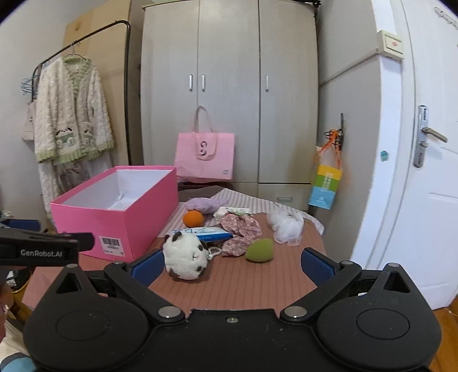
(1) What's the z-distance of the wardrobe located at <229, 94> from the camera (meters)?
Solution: Roughly 1.089 meters.
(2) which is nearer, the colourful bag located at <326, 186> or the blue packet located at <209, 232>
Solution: The blue packet.
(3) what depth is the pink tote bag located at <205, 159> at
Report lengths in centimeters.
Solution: Roughly 110.4 centimeters.
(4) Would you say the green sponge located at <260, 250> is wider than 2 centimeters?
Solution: Yes.
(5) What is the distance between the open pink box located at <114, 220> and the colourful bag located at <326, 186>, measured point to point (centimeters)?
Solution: Roughly 79.3 centimeters.
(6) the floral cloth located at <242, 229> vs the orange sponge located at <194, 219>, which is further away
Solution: The orange sponge.
